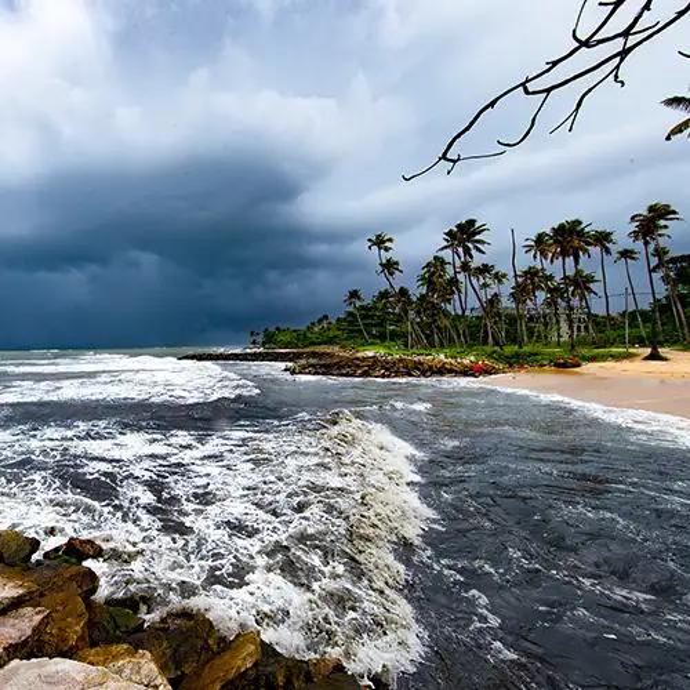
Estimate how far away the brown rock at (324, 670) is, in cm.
335.5
